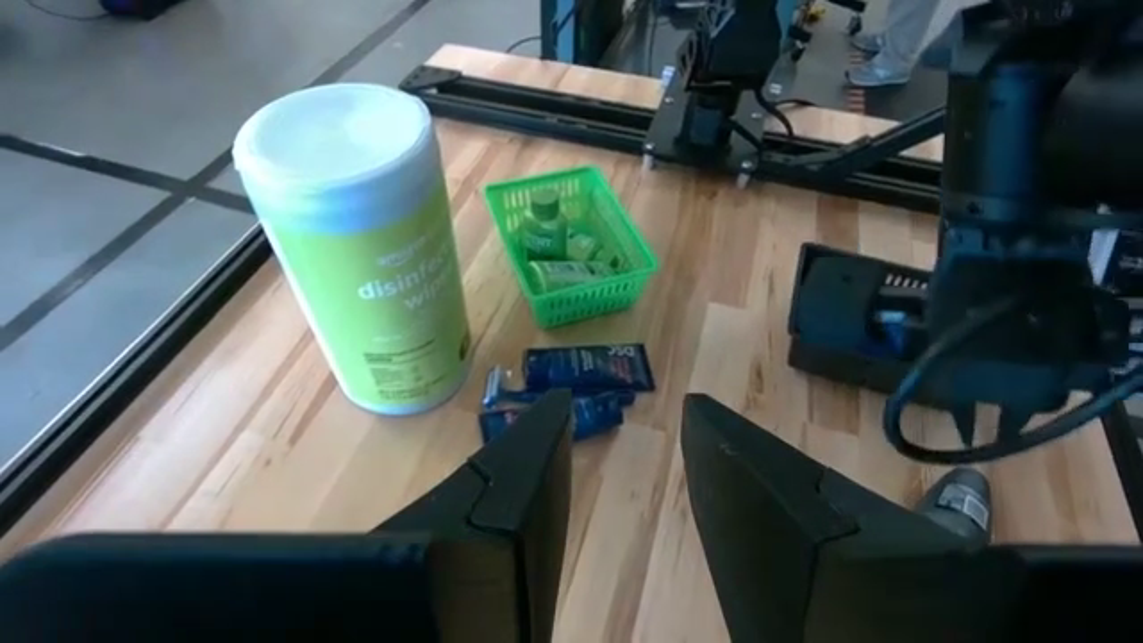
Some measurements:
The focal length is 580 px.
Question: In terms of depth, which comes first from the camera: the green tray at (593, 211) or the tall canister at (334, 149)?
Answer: tall canister

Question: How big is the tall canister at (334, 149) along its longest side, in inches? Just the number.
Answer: 8.9

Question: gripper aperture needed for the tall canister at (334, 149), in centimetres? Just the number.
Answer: 10.1

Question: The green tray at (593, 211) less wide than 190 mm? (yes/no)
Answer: Yes.

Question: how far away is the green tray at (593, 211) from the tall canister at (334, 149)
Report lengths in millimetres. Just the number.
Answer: 300

